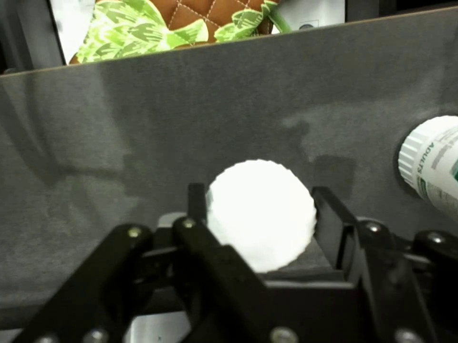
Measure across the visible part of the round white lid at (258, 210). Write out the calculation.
Real size ≈ 5.1 cm
Opposite edges: (223, 170), (299, 256)
Apparent size = sqrt((299 - 223)^2 + (256 - 170)^2) = 115 px
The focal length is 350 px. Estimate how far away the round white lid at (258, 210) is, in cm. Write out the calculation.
Distance from the camera = focal length * real size / apparent size = 350 * 5.1 / 115 = 15.5 cm
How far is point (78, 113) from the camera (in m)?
0.205
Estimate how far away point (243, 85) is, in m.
0.200
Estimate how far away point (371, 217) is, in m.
0.230
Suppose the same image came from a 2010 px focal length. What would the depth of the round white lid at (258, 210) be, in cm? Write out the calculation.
Distance from the camera = focal length * real size / apparent size = 2010 * 5.1 / 115 = 89.1 cm
